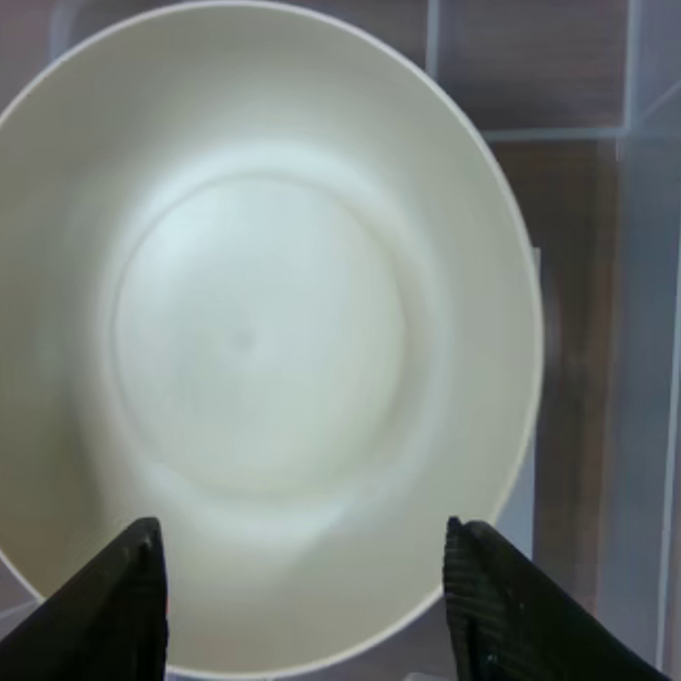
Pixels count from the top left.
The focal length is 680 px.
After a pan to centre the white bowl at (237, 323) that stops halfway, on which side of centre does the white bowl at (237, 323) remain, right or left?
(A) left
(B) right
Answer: A
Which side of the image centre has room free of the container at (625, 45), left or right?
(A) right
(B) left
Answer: B
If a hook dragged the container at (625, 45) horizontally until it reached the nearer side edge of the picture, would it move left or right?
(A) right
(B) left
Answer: A
